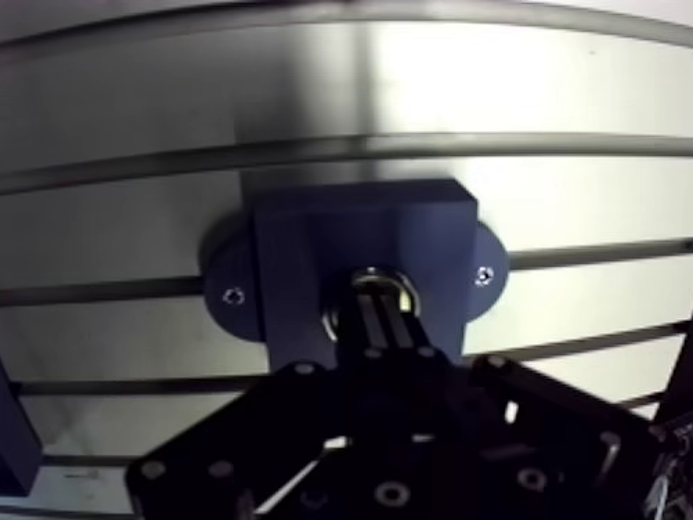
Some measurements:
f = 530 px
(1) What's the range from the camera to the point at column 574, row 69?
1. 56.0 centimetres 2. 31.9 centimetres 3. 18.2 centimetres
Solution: 3
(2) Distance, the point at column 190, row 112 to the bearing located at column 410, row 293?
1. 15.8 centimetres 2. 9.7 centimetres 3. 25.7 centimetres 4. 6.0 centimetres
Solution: 2
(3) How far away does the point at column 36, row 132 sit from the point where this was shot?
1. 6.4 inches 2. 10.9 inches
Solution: 1
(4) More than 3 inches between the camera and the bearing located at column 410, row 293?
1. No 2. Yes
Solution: 2
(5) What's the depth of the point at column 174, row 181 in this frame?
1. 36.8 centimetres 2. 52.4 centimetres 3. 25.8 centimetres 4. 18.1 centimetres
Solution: 4
